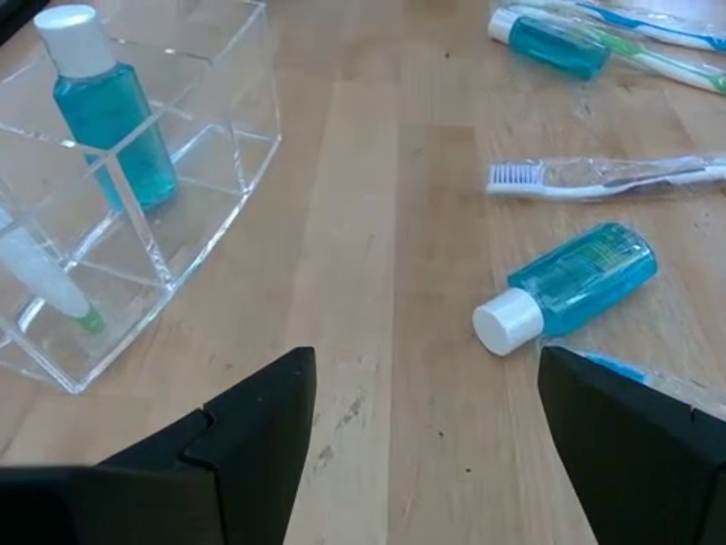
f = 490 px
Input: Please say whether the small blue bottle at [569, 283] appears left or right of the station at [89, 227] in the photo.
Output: right
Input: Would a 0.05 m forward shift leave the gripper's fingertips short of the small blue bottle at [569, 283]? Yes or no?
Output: Yes.
